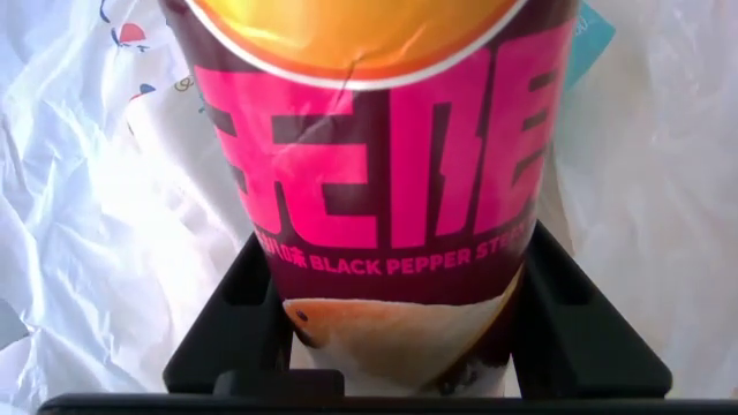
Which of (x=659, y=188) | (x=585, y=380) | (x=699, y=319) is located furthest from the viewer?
(x=659, y=188)

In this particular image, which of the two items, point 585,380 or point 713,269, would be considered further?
point 713,269

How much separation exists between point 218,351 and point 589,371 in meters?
0.068

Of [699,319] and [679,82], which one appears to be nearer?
[699,319]

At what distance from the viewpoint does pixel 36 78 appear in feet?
0.468

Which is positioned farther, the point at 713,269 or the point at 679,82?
the point at 679,82

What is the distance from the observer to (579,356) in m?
0.069

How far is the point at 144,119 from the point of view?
0.137m

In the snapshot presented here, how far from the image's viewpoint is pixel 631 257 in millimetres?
126

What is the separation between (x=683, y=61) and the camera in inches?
6.46

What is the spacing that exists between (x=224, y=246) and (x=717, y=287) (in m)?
0.156

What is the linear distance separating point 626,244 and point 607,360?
0.077 meters

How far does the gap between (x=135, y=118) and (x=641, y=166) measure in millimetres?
198

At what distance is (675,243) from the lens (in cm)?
12.4

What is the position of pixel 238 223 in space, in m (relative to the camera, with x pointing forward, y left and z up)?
(0.132, 0.045, -0.006)

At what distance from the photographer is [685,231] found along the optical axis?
0.125 meters

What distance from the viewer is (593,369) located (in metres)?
0.067

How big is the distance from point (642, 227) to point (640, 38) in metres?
0.109

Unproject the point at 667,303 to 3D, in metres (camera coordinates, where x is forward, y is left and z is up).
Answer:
(0.114, -0.090, -0.029)

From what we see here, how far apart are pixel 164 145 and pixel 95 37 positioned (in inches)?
2.46

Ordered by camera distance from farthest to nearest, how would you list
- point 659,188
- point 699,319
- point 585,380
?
point 659,188, point 699,319, point 585,380

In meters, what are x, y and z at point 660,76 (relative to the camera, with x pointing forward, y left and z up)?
(0.172, -0.133, 0.060)

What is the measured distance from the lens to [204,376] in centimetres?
6.8
